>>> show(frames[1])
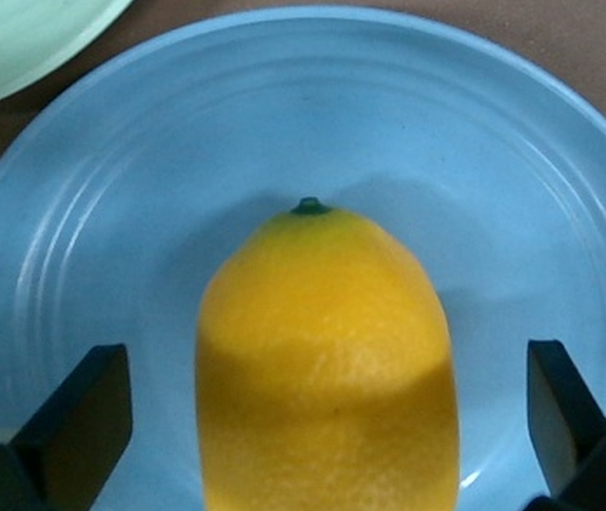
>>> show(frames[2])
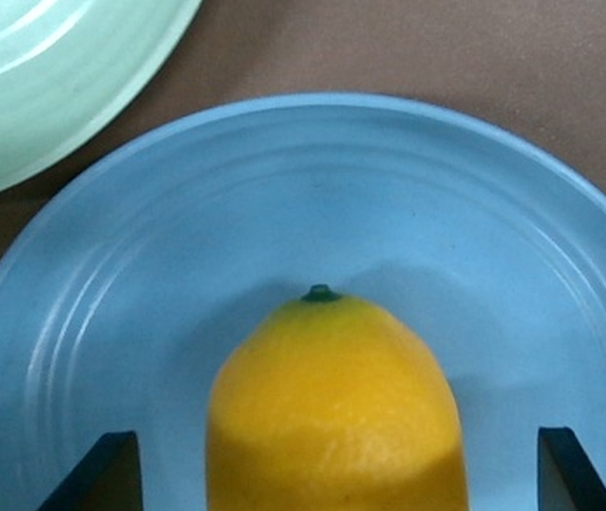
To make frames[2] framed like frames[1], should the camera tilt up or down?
down

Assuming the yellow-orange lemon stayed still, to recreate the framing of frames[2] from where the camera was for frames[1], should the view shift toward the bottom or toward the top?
toward the top

